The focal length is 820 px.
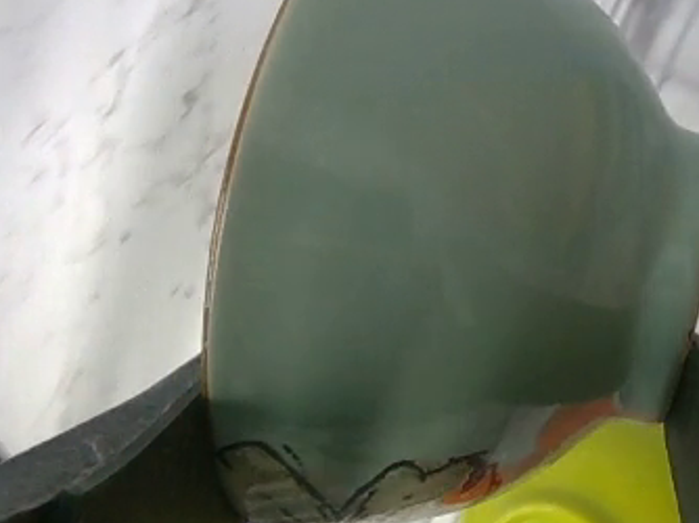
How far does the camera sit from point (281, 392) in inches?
4.42

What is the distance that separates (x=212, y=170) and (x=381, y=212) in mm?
376

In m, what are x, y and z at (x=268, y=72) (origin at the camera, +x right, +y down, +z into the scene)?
(-0.010, -0.024, 0.105)

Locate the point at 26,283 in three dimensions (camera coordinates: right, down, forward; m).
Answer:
(-0.210, 0.014, 0.576)

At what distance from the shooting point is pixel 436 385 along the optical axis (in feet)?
0.369

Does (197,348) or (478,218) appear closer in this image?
(478,218)

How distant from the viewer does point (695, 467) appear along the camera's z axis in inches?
4.73

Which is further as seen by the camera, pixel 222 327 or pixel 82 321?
pixel 82 321

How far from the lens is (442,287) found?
108 mm

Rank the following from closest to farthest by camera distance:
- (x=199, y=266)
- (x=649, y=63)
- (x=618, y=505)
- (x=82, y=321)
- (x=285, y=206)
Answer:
(x=285, y=206) → (x=618, y=505) → (x=649, y=63) → (x=199, y=266) → (x=82, y=321)

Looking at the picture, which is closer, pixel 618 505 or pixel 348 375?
pixel 348 375

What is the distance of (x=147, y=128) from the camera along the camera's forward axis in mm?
503

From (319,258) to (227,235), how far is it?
0.038 ft

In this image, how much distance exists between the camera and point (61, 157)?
0.553 metres

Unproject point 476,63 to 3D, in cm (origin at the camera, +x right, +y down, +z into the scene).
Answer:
(1.7, -2.7, 11.0)

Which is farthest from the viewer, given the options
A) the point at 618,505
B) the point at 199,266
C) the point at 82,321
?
the point at 82,321

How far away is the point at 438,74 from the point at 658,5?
249mm

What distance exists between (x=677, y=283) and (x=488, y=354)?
0.033m

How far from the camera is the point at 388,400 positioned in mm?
113

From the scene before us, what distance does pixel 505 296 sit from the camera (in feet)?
0.361

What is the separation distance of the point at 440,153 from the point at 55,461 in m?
0.057

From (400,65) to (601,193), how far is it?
34 millimetres

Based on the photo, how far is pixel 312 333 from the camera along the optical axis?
109mm
